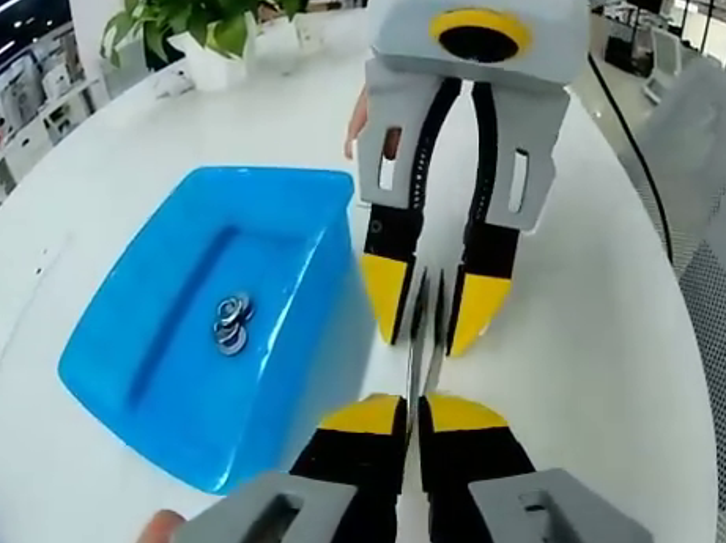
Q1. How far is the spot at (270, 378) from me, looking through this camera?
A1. I'd estimate 0.120 meters.

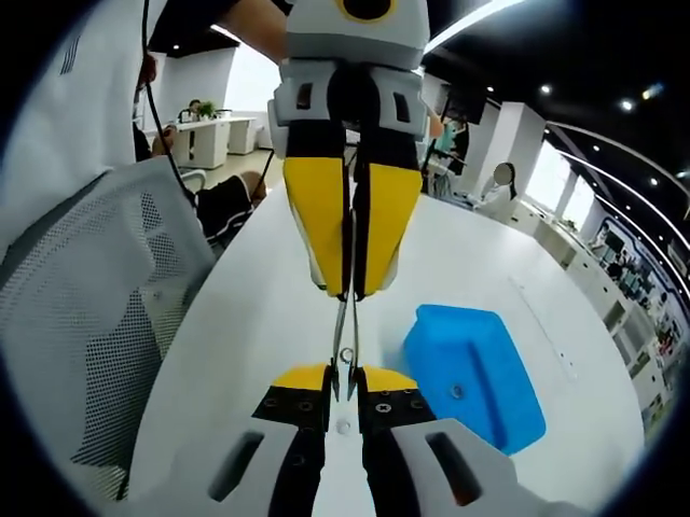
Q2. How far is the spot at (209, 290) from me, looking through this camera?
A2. I'd estimate 0.231 meters.

